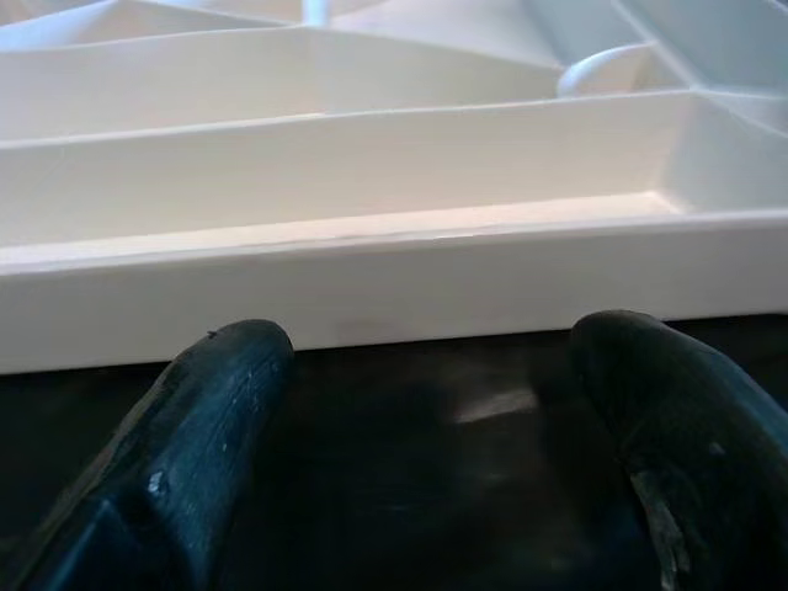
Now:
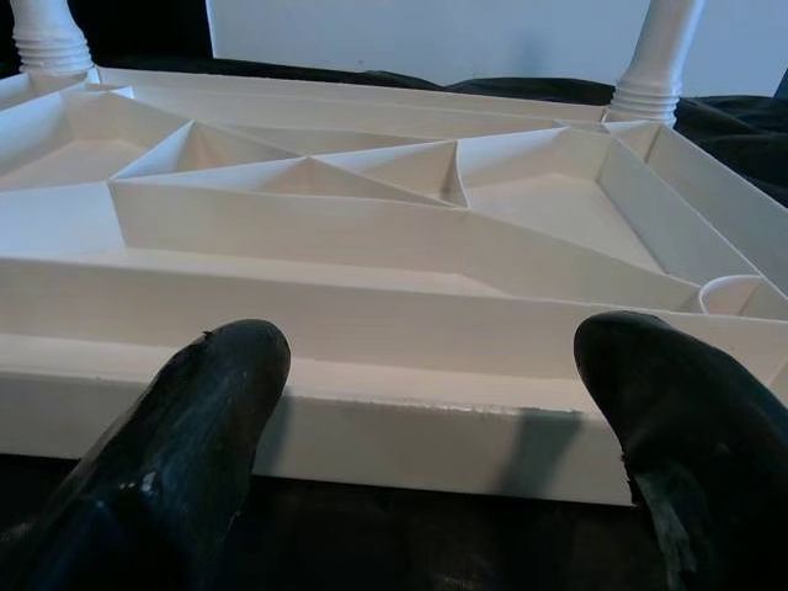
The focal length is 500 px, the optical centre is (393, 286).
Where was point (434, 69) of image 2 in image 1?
out of view
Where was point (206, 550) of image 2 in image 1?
on the gripper
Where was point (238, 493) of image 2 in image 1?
on the gripper
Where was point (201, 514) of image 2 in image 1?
on the gripper
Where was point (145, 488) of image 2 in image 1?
on the gripper
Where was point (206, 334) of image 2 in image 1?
on the gripper
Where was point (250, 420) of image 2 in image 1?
on the gripper
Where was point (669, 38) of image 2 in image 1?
out of view
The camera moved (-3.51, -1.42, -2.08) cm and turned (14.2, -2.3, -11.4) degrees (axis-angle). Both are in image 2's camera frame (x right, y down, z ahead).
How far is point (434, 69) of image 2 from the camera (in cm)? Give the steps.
Same point in image 1: out of view, so can't triangulate
Estimated depth ~ 64.1 cm
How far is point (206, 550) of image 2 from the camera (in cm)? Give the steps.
Same point in image 1: it moves with the camera, so can't triangulate
Estimated depth ~ 6.6 cm
